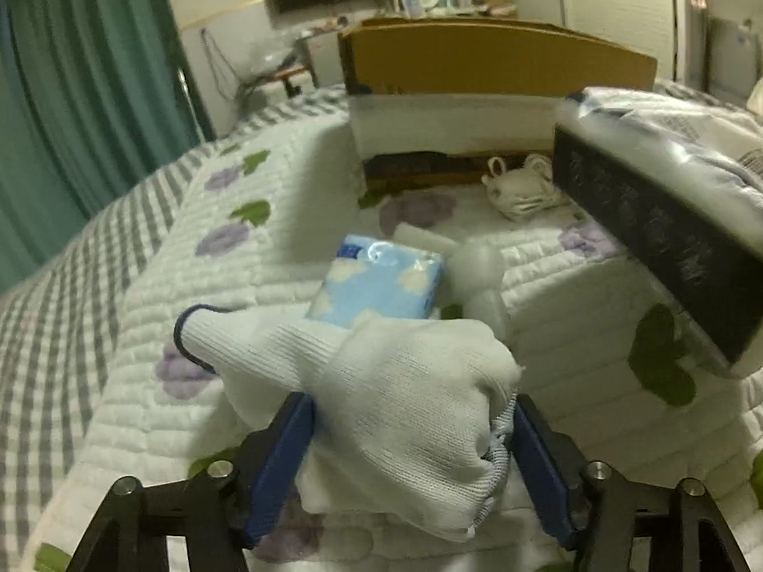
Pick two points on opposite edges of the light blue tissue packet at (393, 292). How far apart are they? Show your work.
Physical size ≈ 5.3 cm
Edges: (327, 274), (433, 303)
Apparent size = √((433 - 327)² + (303 - 274)²) = 110 px
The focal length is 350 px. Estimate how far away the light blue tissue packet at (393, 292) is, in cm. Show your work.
Depth = focal length · physical size / apparent size = 350 · 5.3 / 110 = 16.9 cm
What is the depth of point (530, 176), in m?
0.196
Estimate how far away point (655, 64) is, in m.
0.150
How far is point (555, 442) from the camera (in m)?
0.081
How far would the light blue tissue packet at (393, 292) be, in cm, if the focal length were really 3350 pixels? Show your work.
Depth = focal length · physical size / apparent size = 3350 · 5.3 / 110 = 161.4 cm
